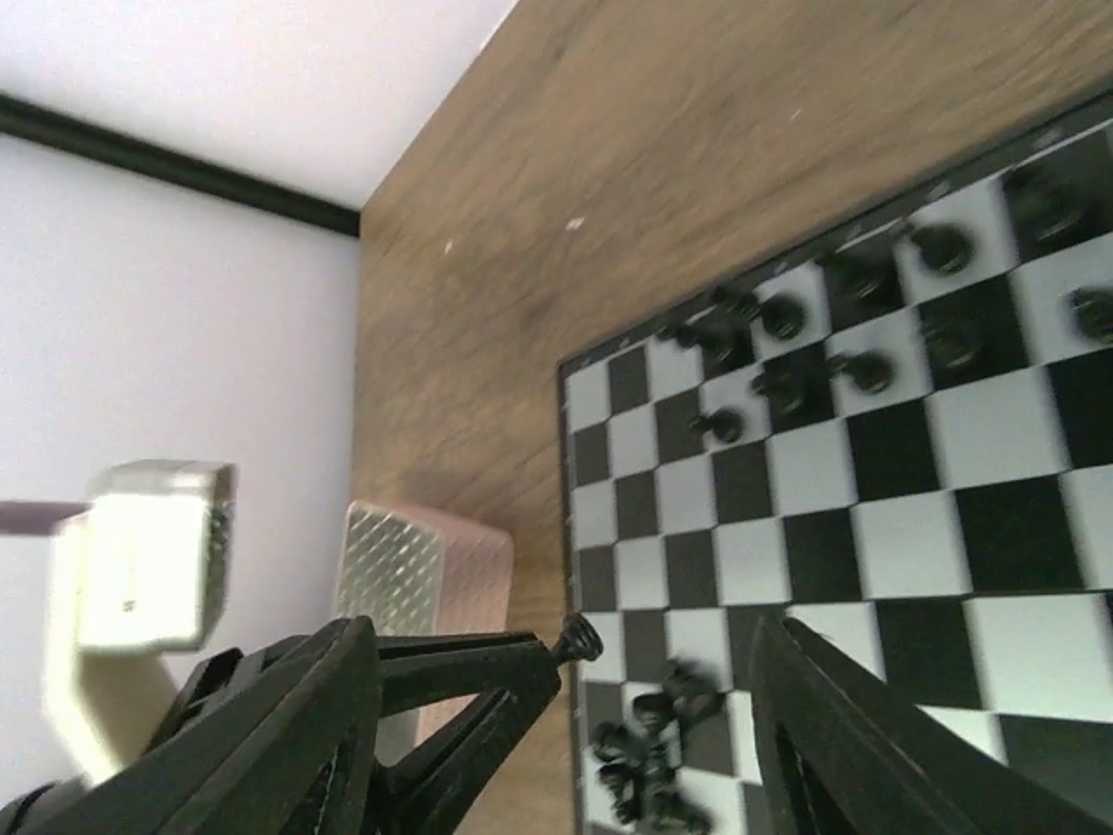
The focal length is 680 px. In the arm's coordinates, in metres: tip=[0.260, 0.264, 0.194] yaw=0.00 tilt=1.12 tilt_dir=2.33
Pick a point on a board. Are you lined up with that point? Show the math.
Board: pixel (926, 517)
Spot straight below the gripper: (1048, 638)
Error right in the image ≈ -0.027 m
Error up in the image ≈ 0.036 m
Image right, in the arm's axes = (cos(yaw), sin(yaw)) = (cos(0.00), sin(0.00)) = (1.000, 0.000)
Image up, in the arm's axes = (-sin(yaw), cos(yaw)) = (0.000, 1.000)
Move = error right × image right + error up × image up = -0.027 × (1.000, 0.000) + 0.036 × (0.000, 1.000) = (-0.027, 0.036) m
Target = tip + move = (0.260, 0.264) + (-0.027, 0.036) = (0.233, 0.300) m
Distance to move = √((-0.027)² + 0.036²) = 0.045 m
Lined up (within 0.02 m)? 0.045 ≥ 0.02, so no
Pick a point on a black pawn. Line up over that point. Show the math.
Black pawn: pixel (724, 421)
Spot straight below the gripper: (1048, 638)
Error right in the image ≈ -0.099 m
Error up in the image ≈ 0.082 m
Image right, in the arm's axes = (cos(yaw), sin(yaw)) = (cos(0.00), sin(0.00)) = (1.000, 0.000)
Image up, in the arm's axes = (-sin(yaw), cos(yaw)) = (0.000, 1.000)
Move = error right × image right + error up × image up = -0.099 × (1.000, 0.000) + 0.082 × (0.000, 1.000) = (-0.099, 0.082) m
Target = tip + move = (0.260, 0.264) + (-0.099, 0.082) = (0.161, 0.346) m
Distance to move = √((-0.099)² + 0.082²) = 0.129 m
Lined up to begin with (within 0.02 m)? 0.129 ≥ 0.02, so no
